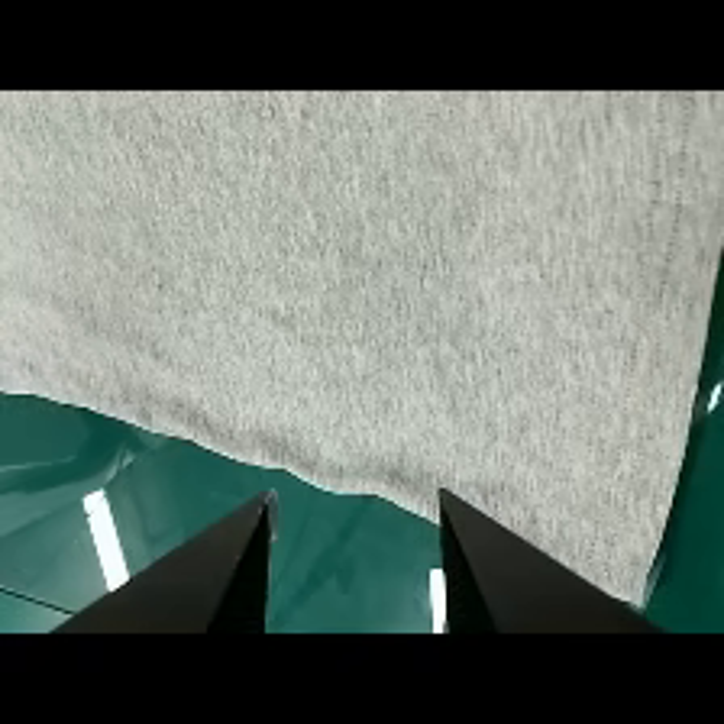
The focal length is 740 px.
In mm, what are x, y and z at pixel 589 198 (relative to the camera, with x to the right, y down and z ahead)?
(82, -61, 221)

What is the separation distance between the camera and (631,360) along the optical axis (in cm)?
23.5

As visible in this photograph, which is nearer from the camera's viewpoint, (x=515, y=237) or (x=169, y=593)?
(x=169, y=593)

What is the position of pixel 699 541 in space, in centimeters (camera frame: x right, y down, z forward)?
(13.0, 4.7, 25.2)

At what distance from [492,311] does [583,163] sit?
5.4cm

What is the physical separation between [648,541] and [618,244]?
4.13 inches

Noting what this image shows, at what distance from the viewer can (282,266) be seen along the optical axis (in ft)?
0.93

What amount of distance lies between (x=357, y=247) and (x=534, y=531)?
0.12 meters

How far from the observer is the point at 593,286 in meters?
0.23

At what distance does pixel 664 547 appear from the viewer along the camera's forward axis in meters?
0.26

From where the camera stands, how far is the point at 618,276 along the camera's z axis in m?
0.23

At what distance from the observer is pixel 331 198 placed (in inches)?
10.26

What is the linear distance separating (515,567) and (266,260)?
0.18 m

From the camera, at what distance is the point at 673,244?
0.21 metres

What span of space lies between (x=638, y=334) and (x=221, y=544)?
15.9 centimetres

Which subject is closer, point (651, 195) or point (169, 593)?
point (169, 593)

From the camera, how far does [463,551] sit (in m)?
0.15

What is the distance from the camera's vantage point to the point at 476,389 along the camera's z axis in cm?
26.4

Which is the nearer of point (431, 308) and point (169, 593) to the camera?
point (169, 593)

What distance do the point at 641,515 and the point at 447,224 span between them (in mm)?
120

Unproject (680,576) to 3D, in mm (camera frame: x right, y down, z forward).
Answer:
(128, 61, 260)
